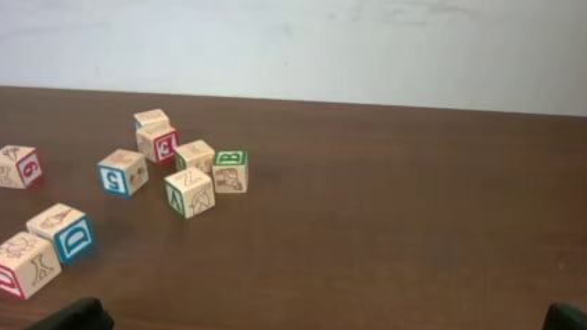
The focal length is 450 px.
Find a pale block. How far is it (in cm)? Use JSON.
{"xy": [22, 264], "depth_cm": 29.9}
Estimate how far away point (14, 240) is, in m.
0.317
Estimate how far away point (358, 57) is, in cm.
59.1
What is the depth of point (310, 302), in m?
0.315
